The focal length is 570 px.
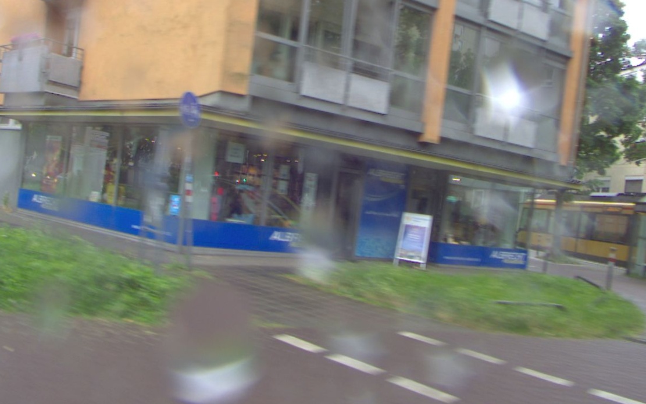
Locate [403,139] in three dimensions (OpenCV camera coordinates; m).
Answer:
(1.84, -1.39, 13.47)

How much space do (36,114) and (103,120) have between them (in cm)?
242

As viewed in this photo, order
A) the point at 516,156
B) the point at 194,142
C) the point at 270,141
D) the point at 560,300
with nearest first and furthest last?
the point at 560,300 < the point at 194,142 < the point at 270,141 < the point at 516,156

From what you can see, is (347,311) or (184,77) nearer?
(347,311)

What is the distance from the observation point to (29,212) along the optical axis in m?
15.3

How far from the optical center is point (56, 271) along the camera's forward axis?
6.49 metres

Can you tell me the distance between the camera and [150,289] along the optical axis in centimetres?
626

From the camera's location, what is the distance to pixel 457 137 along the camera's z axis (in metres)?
14.1

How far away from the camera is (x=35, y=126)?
15919mm

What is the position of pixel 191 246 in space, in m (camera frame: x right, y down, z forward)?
(-2.22, 0.72, 9.48)

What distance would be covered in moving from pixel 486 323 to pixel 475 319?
0.16 metres

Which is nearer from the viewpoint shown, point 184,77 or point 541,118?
point 184,77

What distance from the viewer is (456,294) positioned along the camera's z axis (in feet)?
31.7

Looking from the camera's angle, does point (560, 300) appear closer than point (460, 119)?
Yes

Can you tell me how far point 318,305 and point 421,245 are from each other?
638 cm

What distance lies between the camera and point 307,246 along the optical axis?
43.2 feet

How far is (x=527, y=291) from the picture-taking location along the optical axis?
1163 cm

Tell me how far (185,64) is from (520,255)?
1101 cm

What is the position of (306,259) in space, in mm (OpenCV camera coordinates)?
(-405, 1271, 13134)

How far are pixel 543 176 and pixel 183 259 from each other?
9.78 m

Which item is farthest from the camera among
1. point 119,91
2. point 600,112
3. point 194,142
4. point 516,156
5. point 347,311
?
point 600,112

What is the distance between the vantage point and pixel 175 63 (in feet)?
40.4

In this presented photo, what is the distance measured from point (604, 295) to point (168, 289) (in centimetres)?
1010
